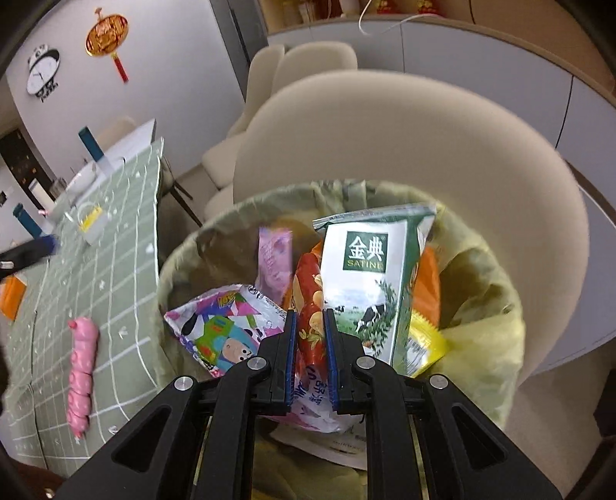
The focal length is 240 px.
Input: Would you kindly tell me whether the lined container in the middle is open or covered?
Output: It is open at the top, with no lid over it.
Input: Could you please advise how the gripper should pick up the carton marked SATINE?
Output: Please grip it gently by its sides so that it isn't crushed, in case there is still liquid inside.
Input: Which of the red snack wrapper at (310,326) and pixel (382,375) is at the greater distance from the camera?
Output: The farther one is the red snack wrapper at (310,326).
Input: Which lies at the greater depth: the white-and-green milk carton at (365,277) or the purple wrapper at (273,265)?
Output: The purple wrapper is the farther one.
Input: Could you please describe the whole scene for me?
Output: A dark two-fingered gripper is reaching toward a lined container that holds packaging and wrappers. A beige chair is behind it, and a table with a green checked covering is on the left. Further back there are more chairs, a wall clock and a red and gold hanging ornament.
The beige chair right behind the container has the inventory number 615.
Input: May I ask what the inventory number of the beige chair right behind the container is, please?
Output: Its inventory number is 615.
